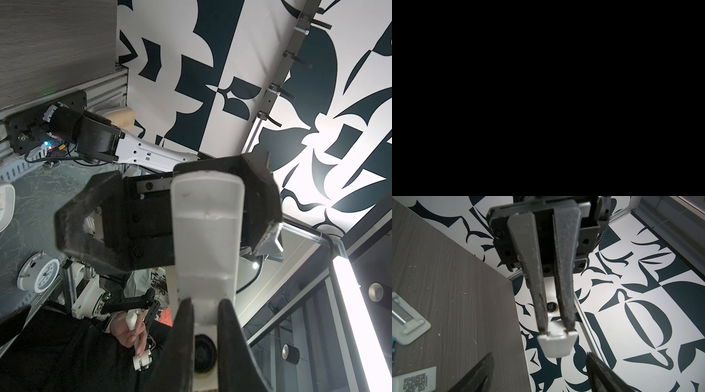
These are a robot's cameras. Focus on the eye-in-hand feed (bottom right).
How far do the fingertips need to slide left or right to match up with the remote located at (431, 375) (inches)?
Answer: 10.2 inches left
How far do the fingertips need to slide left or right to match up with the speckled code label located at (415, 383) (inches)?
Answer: 10.5 inches left
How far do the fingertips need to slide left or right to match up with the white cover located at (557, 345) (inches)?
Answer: 0.4 inches right
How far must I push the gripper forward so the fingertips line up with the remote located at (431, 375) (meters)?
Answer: approximately 0.093 meters
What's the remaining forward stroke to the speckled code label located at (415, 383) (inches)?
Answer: approximately 2.8 inches
